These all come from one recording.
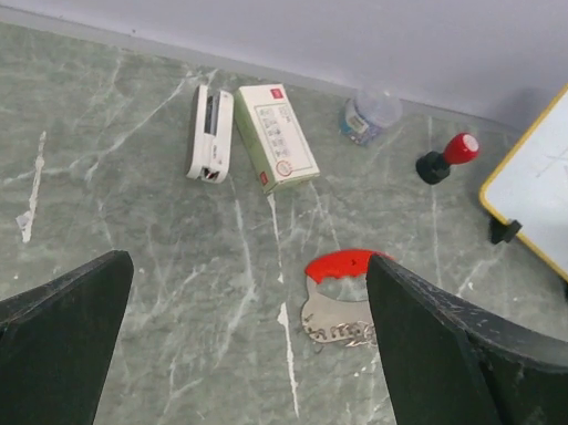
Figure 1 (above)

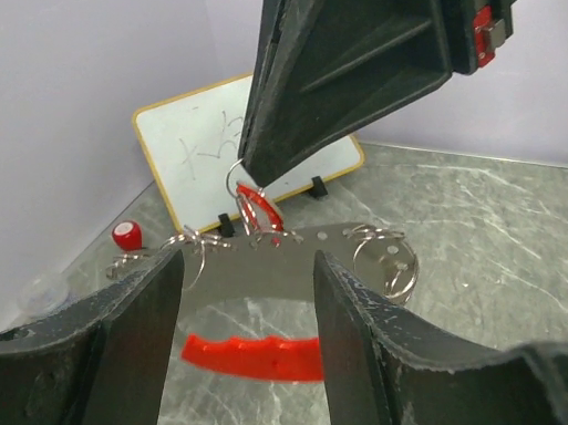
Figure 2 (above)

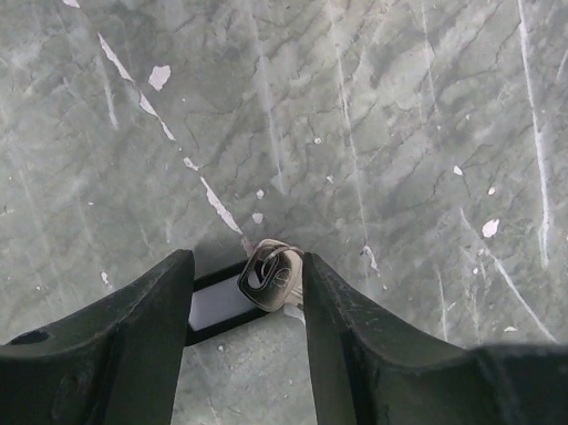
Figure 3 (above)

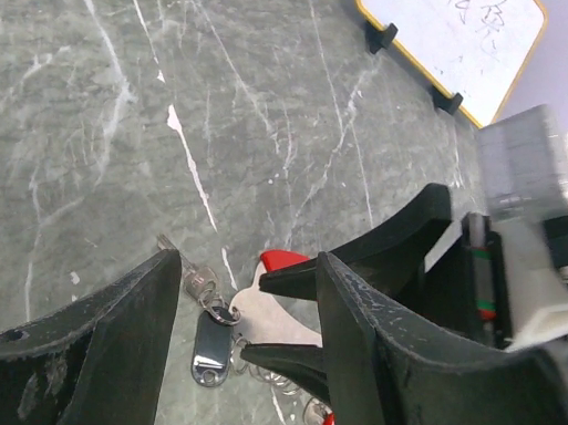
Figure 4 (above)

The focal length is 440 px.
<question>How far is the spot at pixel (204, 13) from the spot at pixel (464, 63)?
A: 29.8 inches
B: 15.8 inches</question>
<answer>B</answer>
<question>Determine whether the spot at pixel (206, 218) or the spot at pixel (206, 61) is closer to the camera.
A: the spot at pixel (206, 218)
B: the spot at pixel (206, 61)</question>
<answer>A</answer>
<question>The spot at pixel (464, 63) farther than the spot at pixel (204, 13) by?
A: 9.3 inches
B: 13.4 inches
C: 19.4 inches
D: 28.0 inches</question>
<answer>A</answer>
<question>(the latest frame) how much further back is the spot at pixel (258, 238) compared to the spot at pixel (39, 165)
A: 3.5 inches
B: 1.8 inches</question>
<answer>A</answer>
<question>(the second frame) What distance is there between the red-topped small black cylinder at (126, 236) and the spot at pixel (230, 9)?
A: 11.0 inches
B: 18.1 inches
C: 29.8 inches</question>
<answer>B</answer>
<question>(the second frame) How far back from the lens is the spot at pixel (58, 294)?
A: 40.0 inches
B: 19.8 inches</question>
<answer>B</answer>
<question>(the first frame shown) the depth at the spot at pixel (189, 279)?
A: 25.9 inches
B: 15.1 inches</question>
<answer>B</answer>
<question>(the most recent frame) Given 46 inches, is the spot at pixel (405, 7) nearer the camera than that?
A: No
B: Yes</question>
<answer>B</answer>
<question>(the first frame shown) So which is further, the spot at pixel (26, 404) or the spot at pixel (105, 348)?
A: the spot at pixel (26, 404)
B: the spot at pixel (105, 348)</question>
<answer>B</answer>
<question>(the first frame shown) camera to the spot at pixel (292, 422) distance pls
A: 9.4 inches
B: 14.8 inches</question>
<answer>B</answer>
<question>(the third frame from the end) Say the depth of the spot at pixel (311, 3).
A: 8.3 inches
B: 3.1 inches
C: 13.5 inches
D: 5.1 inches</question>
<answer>D</answer>
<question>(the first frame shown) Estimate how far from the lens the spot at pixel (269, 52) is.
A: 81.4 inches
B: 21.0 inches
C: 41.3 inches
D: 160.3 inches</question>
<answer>B</answer>
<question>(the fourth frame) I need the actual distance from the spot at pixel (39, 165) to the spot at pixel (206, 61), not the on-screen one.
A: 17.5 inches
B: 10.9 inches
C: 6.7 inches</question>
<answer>C</answer>
